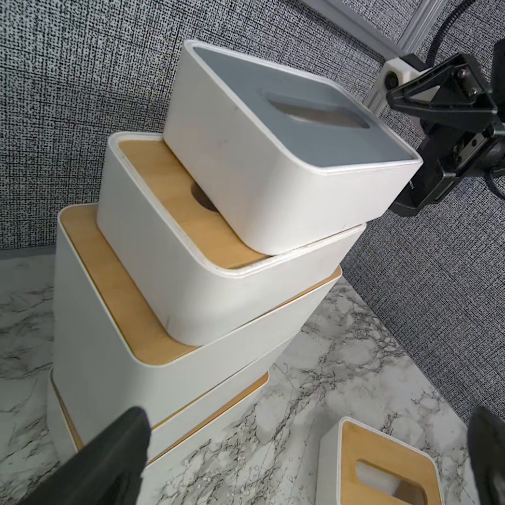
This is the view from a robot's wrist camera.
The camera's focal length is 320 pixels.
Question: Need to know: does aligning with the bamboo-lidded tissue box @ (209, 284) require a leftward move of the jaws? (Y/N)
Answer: Y.

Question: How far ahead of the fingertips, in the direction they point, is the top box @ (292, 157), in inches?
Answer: 3.6in.

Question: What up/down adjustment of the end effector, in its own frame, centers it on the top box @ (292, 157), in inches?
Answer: Up by 2.0in.

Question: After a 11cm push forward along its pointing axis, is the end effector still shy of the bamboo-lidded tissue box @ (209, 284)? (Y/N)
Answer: N.

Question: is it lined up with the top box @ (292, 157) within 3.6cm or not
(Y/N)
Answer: N.

